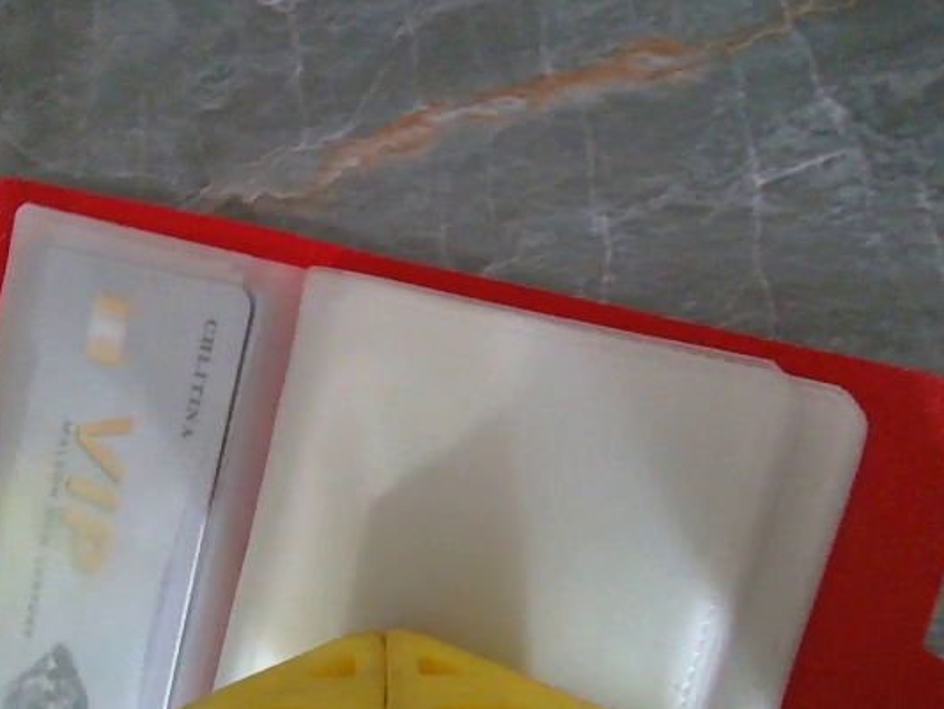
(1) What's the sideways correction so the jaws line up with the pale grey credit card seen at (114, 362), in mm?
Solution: 45 mm to the left or so.
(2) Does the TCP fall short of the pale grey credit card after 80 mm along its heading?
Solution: No
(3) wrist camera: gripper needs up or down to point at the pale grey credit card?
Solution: It has to go up to point at the pale grey credit card.
